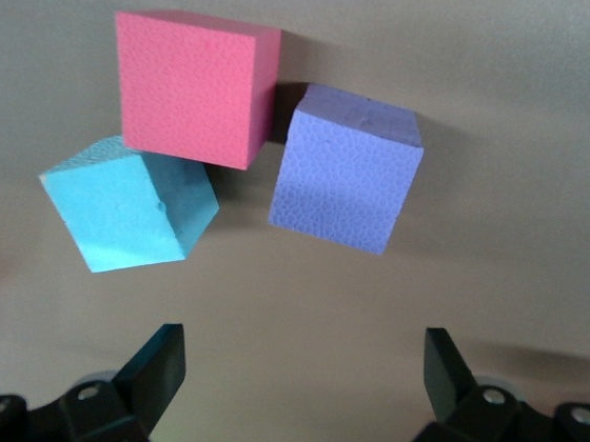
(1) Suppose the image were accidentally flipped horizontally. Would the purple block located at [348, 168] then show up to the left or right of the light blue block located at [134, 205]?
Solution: left
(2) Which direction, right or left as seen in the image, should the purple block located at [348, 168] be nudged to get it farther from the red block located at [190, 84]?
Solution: right
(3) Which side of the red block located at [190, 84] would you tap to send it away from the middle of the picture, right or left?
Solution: right
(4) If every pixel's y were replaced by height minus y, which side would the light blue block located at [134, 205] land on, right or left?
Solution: left
